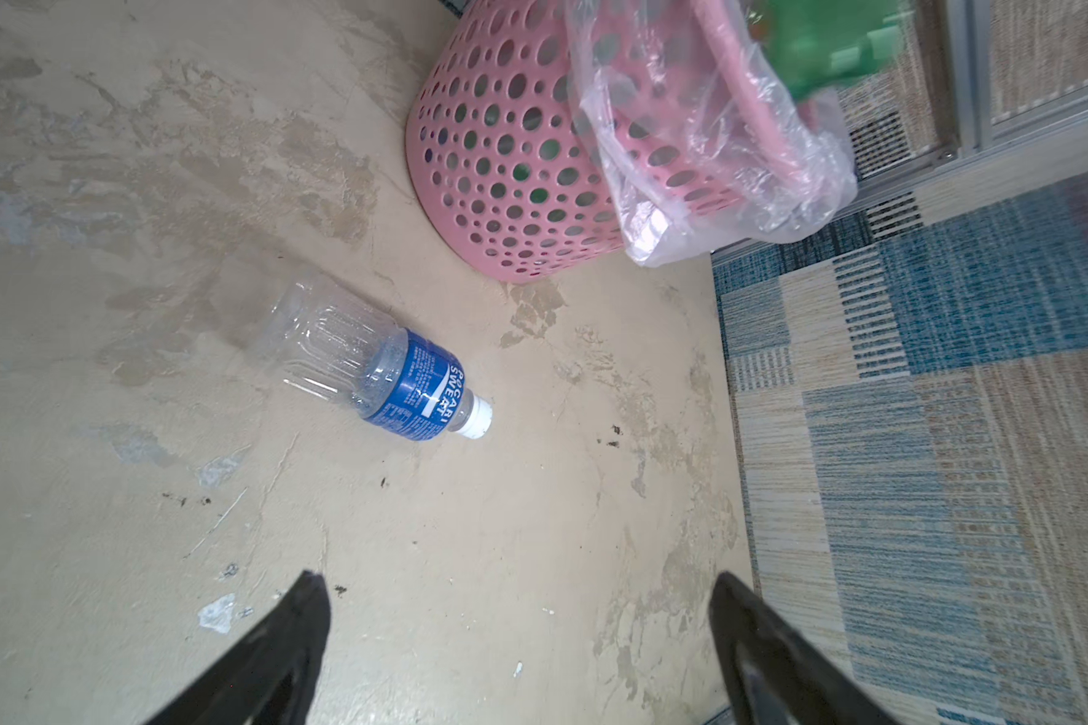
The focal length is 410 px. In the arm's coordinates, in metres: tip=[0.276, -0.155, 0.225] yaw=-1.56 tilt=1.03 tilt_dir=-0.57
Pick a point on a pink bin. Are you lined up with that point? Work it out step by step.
Pink bin: at (512, 193)
Where the gripper would land if lowered vertically: (271, 545)
Offset right in the picture: about 0.088 m
Offset up in the picture: about 0.214 m
Picture right, in the arm's axes = (cos(yaw), sin(yaw)) = (cos(-1.56), sin(-1.56)) = (0.011, -1.000)
Picture up, in the arm's axes = (-sin(yaw), cos(yaw)) = (1.000, 0.011)
Move = offset right * picture right + offset up * picture up = 0.088 * (0.011, -1.000) + 0.214 * (1.000, 0.011) = (0.215, -0.086) m
New position = tip + move = (0.276, -0.155) + (0.215, -0.086) = (0.491, -0.241) m
Length of the move = sqrt(0.215^2 + (-0.086)^2) = 0.232 m
Lined up (within 0.02 m)? 0.232 >= 0.02, so no
